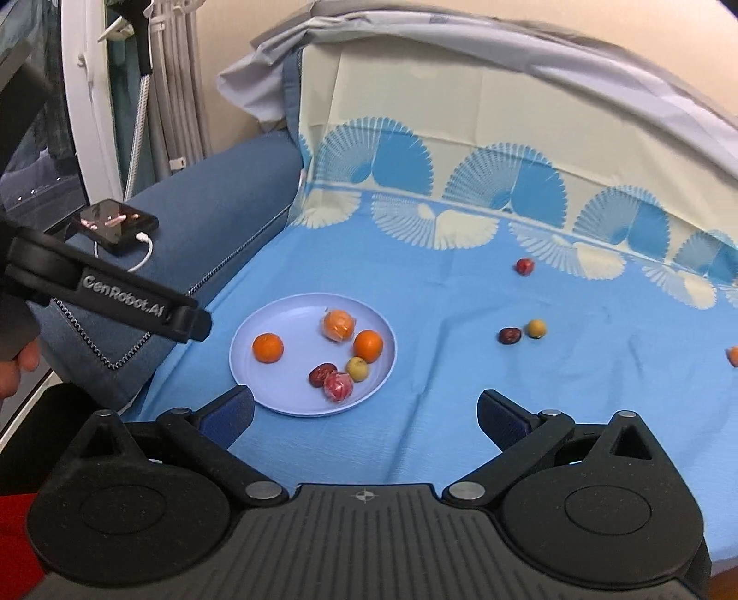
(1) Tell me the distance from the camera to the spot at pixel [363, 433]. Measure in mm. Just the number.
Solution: 333
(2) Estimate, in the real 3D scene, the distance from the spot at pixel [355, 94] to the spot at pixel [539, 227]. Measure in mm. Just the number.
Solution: 489
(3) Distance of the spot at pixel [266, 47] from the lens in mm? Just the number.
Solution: 592
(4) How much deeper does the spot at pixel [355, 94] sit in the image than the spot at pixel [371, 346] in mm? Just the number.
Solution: 246
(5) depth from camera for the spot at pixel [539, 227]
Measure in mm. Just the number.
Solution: 665
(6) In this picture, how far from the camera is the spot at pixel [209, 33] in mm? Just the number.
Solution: 750
